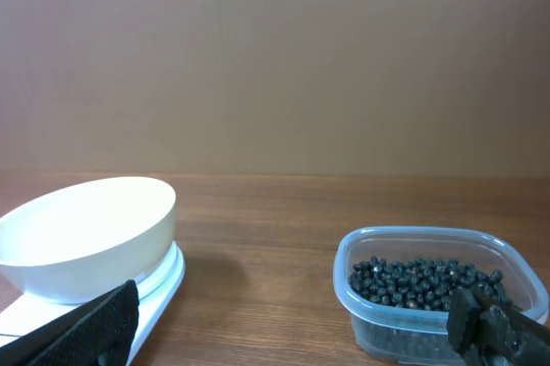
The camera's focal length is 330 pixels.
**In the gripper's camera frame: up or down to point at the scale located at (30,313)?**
Down.

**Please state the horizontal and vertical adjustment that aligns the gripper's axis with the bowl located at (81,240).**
Left: 25.4 cm / down: 14.8 cm.

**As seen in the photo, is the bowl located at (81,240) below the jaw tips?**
No.

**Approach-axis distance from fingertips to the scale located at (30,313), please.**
16.0 cm.

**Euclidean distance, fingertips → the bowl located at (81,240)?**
38.2 cm.

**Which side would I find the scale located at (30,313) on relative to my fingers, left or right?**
Left.

